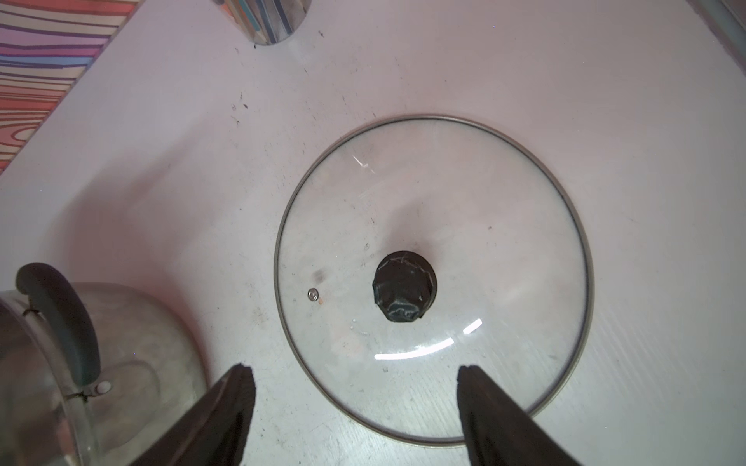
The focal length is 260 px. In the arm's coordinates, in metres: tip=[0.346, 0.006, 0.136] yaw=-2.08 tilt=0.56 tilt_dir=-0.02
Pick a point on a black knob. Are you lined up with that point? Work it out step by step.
Black knob: at (405, 284)
Going straight down, the gripper lands at: (398, 321)
Error right in the image: about 0.005 m
Error up in the image: about 0.022 m
Image right, in the arm's axes = (cos(yaw), sin(yaw)) = (cos(-2.08), sin(-2.08)) = (-0.487, -0.873)
Image up, in the arm's axes = (-sin(yaw), cos(yaw)) = (0.873, -0.487)
Move = error right * image right + error up * image up = 0.005 * (-0.487, -0.873) + 0.022 * (0.873, -0.487) = (0.017, -0.015) m
Goal = tip + move = (0.346, 0.006) + (0.017, -0.015) = (0.363, -0.009) m
Length of the move = sqrt(0.017^2 + (-0.015)^2) = 0.023 m
Lined up (within 0.02 m)? 0.023 >= 0.02, so no
